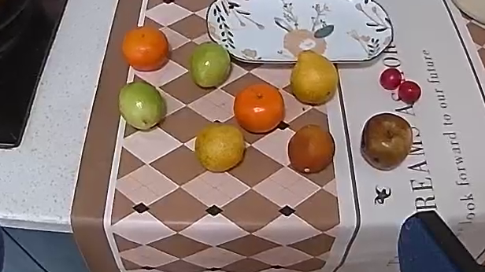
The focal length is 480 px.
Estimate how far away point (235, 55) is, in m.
0.660
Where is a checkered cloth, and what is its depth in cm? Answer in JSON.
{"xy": [218, 232], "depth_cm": 52.5}
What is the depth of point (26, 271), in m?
0.732
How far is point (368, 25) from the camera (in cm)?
70.9
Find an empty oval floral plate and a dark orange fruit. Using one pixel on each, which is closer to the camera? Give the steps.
Empty oval floral plate: pixel (299, 25), depth ≈ 71.6 cm
Dark orange fruit: pixel (310, 148), depth ≈ 53.0 cm
Depths: 53.0 < 71.6
Answer: dark orange fruit
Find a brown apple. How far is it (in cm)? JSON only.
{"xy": [386, 141], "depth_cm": 52.8}
